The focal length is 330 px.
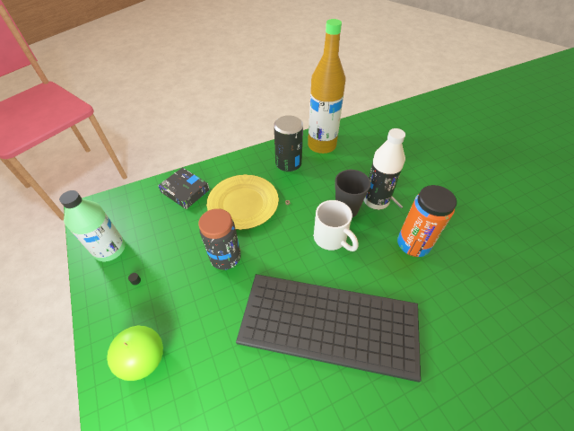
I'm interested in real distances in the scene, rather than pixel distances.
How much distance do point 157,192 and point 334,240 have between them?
43.0 centimetres

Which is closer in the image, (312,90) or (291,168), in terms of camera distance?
(312,90)

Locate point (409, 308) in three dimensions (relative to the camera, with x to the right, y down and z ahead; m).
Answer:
(0.216, 0.164, 0.590)

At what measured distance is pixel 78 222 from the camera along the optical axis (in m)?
0.580

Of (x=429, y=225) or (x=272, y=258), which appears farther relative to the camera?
(x=272, y=258)

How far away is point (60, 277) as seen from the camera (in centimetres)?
155.5

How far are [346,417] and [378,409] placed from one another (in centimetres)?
5.1

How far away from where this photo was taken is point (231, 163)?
84.3cm

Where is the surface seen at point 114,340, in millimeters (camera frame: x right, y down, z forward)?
(-263, 191, 511)

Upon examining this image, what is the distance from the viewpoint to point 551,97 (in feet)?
3.325

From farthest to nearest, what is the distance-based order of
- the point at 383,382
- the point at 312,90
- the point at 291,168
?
the point at 291,168
the point at 312,90
the point at 383,382

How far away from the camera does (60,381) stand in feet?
4.212

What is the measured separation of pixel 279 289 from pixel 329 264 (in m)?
0.117

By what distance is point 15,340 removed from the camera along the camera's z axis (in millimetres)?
1379

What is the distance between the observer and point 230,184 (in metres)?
0.784

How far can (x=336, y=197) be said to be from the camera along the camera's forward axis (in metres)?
0.702

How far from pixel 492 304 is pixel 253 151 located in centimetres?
62.5

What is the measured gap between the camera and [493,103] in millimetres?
995

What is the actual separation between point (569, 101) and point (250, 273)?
3.525 feet

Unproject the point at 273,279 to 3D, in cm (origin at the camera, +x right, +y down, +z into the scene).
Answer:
(-2.4, 12.0, 62.9)

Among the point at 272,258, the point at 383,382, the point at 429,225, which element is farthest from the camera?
the point at 272,258

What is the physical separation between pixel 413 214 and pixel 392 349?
0.771 ft

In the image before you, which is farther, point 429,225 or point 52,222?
point 52,222
